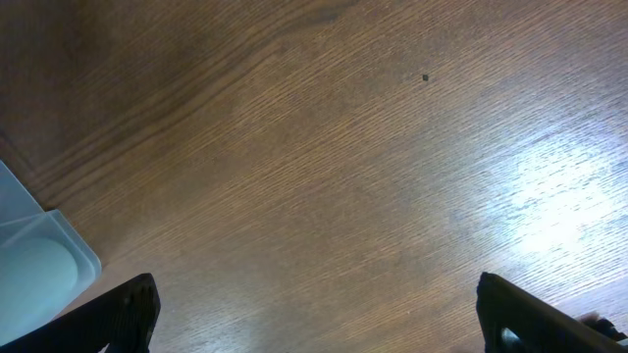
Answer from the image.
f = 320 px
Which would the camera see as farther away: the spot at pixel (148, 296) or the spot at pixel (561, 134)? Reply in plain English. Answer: The spot at pixel (561, 134), it's more distant.
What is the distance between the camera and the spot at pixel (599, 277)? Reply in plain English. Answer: It's about 255 mm away.
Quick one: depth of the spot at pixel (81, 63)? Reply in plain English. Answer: 253 mm.
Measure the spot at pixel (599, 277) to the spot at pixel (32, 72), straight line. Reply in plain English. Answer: Best guess: 491 mm.
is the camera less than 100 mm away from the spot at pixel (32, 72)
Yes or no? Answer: no
